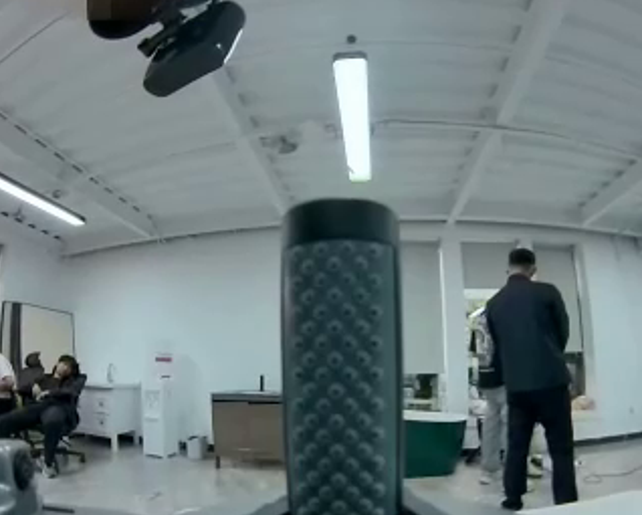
Depth of the point at x=140, y=180 from the viewer? Report lengths in feet. -> 10.1
What distance is the point at x=439, y=332 from the camera at? Report lengths in feet. -> 10.8
The point at x=594, y=295: more than 20 feet from the lens or not? Write 1 for yes and 0 for no. -> 0
Guess how far the point at x=598, y=93 is from the lens. Report lengths in feet. -> 5.6
How far away does the point at x=208, y=457 sit from the point where this was shot? Report lengths in feet. -> 8.9
How distant is the point at x=461, y=265 from the point at x=208, y=457? Report lengths in feet. -> 11.6
Where along the depth axis is the point at x=461, y=265, counting from the camera? Report lengths in feet. -> 11.0
